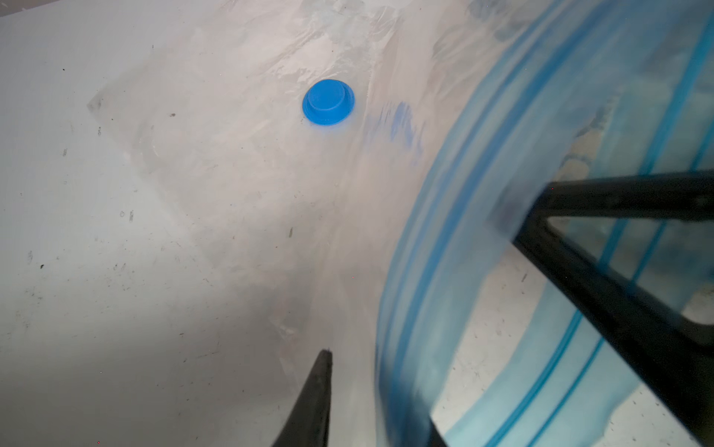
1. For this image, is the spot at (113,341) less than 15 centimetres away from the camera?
No
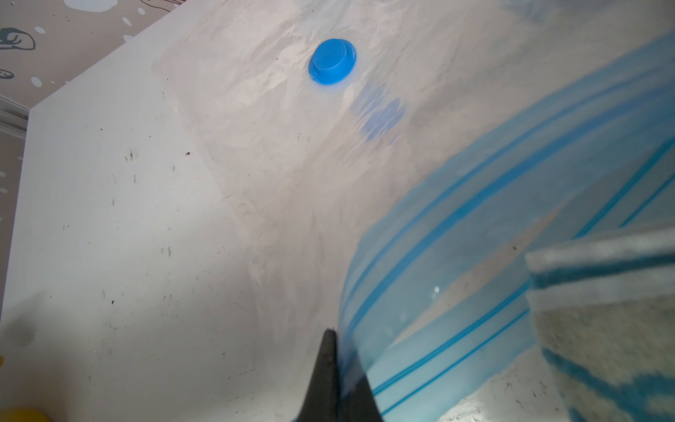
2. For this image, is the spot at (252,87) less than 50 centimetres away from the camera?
Yes
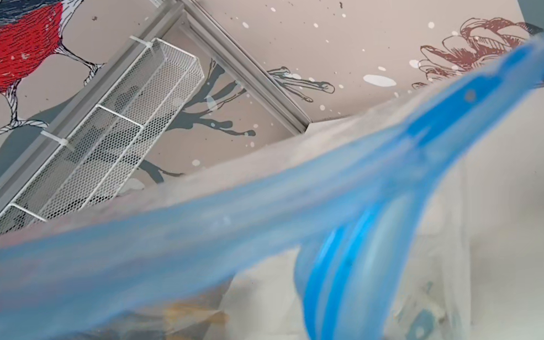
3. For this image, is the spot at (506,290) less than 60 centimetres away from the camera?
Yes
